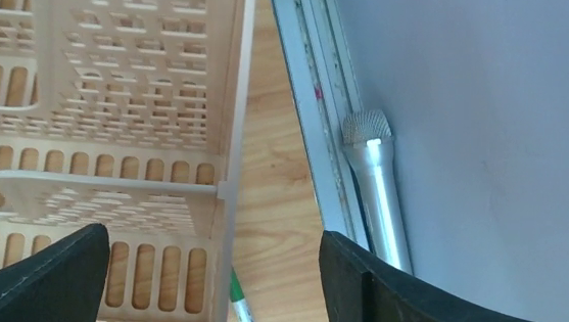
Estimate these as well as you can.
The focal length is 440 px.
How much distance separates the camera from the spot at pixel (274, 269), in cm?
About 40.6 centimetres.
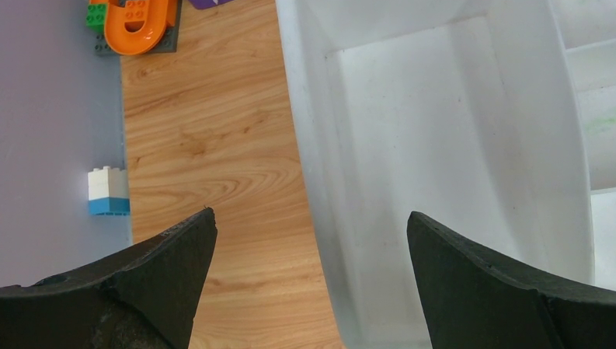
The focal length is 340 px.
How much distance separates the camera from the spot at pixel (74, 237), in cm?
About 41.7 centimetres.
